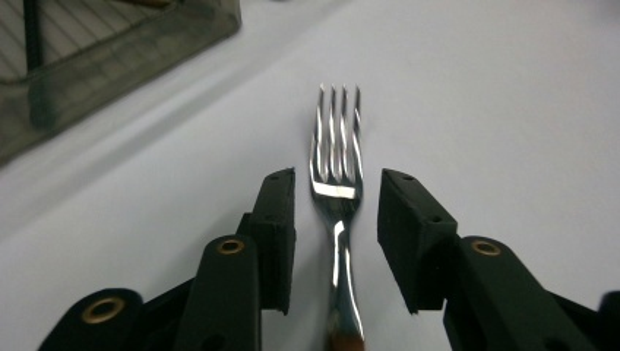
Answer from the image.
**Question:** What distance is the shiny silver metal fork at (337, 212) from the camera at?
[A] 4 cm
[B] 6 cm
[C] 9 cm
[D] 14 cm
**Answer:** D

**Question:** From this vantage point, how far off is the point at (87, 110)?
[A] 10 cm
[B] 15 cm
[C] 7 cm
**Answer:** B

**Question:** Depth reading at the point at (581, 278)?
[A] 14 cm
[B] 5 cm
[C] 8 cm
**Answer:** A

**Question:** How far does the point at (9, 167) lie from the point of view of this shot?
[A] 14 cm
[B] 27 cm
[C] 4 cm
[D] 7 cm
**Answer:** A

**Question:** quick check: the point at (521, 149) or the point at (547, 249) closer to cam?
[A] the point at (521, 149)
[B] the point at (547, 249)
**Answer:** B

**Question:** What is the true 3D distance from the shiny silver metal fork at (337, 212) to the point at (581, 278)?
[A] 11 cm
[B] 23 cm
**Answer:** A

